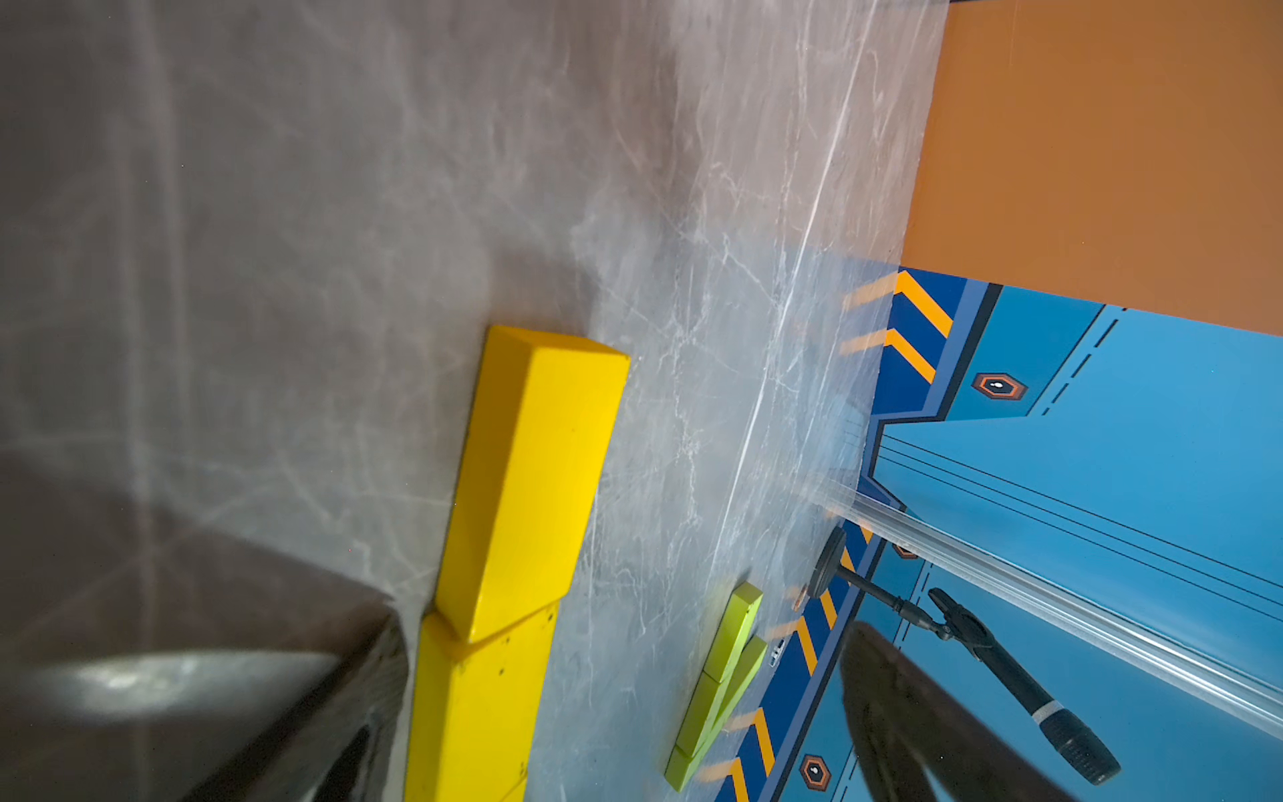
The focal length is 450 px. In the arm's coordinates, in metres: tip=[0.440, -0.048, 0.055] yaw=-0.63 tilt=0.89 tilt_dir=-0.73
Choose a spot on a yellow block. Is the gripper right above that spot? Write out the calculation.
Yellow block: at (550, 385)
Going straight down, the gripper lands at: (553, 586)
Error right in the picture ≈ 0.005 m
Error up in the picture ≈ 0.049 m
Picture right, in the arm's axes = (cos(yaw), sin(yaw)) = (cos(-0.63), sin(-0.63)) = (0.808, -0.589)
Picture up, in the arm's axes = (-sin(yaw), cos(yaw)) = (0.589, 0.808)
Move = error right * picture right + error up * picture up = 0.005 * (0.808, -0.589) + 0.049 * (0.589, 0.808) = (0.033, 0.037) m
New position = tip + move = (0.440, -0.048) + (0.033, 0.037) = (0.473, -0.011) m
Distance to move = sqrt(0.033^2 + 0.037^2) = 0.050 m
Lined up (within 0.02 m)? 0.050 >= 0.02, so no
